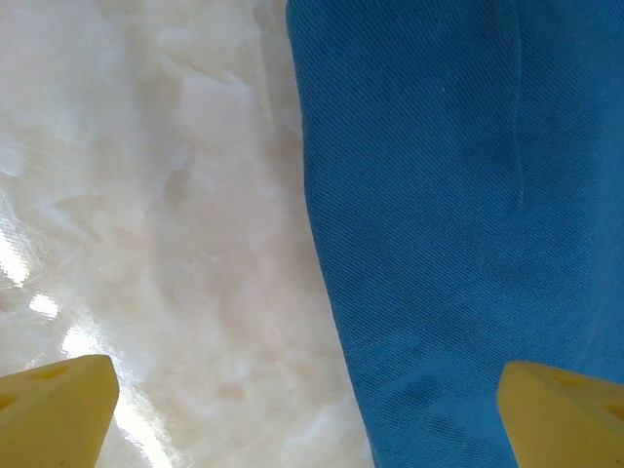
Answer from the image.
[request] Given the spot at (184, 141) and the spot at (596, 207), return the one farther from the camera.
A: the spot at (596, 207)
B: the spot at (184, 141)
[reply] A
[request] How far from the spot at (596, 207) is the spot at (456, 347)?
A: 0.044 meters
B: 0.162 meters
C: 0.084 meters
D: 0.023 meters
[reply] C
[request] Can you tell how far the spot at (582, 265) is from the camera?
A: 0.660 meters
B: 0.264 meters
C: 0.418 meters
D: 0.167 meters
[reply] D
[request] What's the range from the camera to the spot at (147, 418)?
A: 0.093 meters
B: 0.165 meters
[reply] B
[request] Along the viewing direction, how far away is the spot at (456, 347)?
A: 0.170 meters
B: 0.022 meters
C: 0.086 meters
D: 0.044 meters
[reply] A
